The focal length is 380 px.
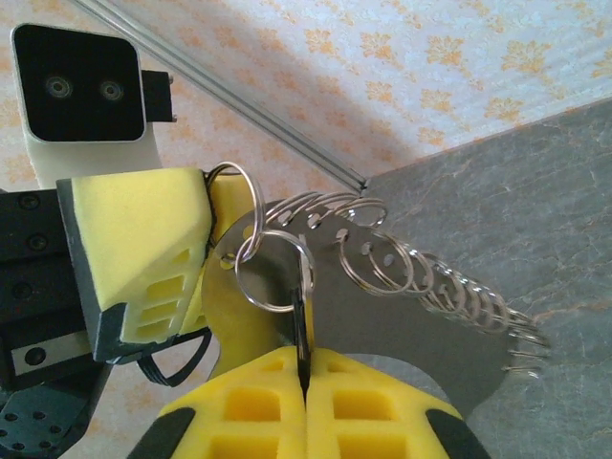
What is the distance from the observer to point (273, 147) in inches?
33.50

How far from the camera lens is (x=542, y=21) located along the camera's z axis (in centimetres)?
39.3

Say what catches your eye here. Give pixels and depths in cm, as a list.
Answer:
- key (300, 320): 8.2 cm

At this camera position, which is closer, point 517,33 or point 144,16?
point 517,33

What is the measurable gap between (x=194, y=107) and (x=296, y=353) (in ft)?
2.583

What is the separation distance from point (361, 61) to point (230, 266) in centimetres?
54.4

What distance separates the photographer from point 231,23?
2.006 feet

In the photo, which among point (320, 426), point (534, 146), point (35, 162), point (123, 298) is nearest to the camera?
point (320, 426)

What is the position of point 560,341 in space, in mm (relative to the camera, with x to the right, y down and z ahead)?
(233, 107, 343)

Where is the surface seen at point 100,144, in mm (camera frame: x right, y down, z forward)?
(-84, -33, 150)

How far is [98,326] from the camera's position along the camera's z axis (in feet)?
0.320

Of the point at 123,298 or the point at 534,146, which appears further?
the point at 534,146

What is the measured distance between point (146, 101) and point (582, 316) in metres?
0.391

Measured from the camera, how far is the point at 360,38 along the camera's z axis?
1.718ft

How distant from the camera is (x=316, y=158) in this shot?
2.866 feet

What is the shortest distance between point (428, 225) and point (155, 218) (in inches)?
21.87

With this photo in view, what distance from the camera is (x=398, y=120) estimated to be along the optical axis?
0.654 meters

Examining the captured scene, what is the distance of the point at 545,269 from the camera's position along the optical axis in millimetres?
392
